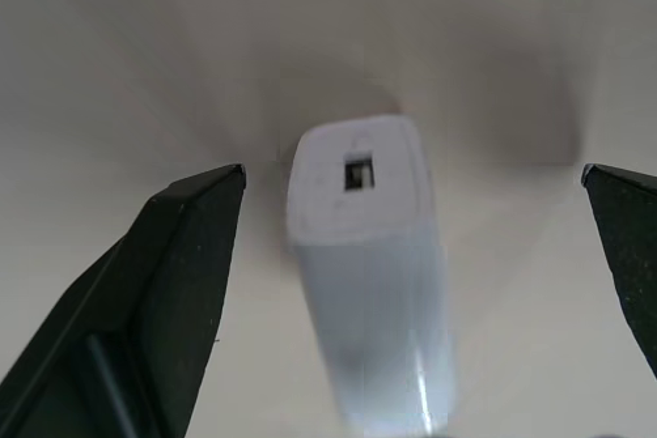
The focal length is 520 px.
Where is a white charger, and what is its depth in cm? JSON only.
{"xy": [361, 216], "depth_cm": 7.8}
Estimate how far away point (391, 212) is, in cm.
7.7
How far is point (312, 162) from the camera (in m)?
0.089
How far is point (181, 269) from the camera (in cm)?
6.9
